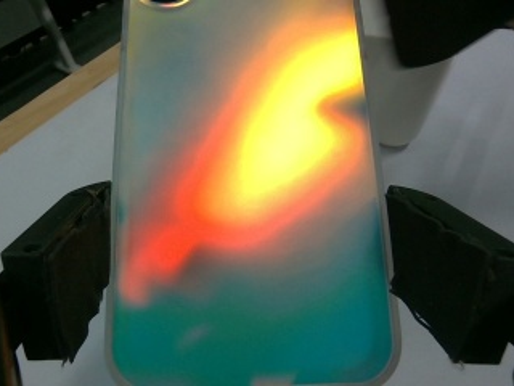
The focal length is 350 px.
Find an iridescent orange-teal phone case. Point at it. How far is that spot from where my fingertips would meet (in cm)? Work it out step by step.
Where the fingertips would meet: pixel (245, 216), depth ≈ 11.4 cm
Iridescent orange-teal phone case: pixel (249, 299), depth ≈ 7.7 cm
Ahead = object depth - fingertip depth = 7.7 - 11.4 = -3.7 cm
Right of the fingertips ≈ -0.2 cm
Down from the fingertips ≈ 1.6 cm
Total distance = √(ahead² + right² + down²) = √((-3.7)² + (-0.2)² + 1.6²) = 4.0 cm
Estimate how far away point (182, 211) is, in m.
0.080
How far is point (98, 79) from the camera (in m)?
0.468
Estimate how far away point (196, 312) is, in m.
0.076
